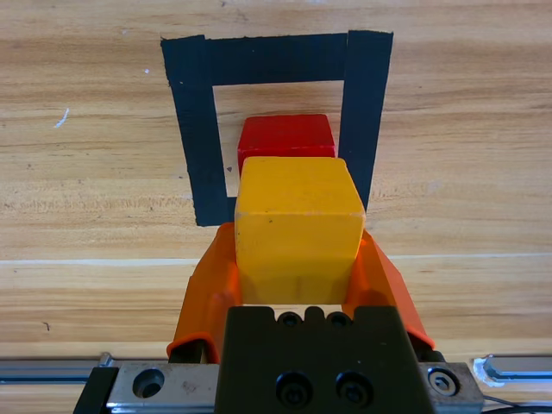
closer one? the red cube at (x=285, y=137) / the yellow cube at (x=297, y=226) The yellow cube, by the look of it.
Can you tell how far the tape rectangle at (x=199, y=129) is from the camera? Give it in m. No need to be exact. 0.17 meters.
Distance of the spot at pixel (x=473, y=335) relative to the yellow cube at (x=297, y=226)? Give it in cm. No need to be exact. It's about 24 centimeters.
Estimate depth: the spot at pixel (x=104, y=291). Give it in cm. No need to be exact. 24 centimeters, roughly.
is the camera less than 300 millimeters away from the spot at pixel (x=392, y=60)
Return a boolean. True
